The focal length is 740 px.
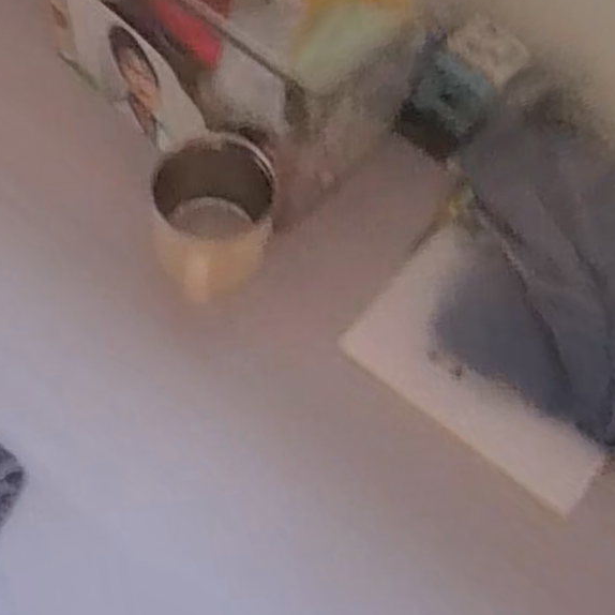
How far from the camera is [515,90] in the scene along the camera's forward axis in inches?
22.00

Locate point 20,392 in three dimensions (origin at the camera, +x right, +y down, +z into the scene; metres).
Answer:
(-0.197, 0.058, 0.479)

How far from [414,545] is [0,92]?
0.465 meters

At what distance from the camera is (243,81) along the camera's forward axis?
47.2cm

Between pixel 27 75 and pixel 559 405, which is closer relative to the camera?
pixel 559 405

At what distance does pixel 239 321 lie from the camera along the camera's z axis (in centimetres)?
52.3

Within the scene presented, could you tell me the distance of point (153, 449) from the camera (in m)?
0.478

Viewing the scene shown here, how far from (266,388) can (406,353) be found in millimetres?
98

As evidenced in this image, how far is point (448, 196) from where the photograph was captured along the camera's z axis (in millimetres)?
566

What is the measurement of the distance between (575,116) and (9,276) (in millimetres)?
425

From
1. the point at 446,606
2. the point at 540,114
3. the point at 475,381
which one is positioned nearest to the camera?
the point at 446,606

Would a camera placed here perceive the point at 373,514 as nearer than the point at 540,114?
Yes

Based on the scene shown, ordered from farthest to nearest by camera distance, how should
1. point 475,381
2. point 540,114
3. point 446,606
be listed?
point 540,114
point 475,381
point 446,606

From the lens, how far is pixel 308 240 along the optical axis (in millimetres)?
550

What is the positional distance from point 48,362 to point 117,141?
19.0cm

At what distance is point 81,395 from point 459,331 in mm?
259

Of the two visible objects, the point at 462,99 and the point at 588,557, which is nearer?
the point at 588,557

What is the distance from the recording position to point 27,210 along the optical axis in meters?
0.547

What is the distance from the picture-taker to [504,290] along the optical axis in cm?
52.8

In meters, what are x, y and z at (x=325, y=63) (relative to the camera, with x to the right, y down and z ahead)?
(0.007, -0.138, 0.439)

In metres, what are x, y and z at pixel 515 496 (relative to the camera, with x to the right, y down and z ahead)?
(0.128, 0.121, 0.489)

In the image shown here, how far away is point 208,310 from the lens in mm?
526

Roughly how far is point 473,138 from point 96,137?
0.934ft
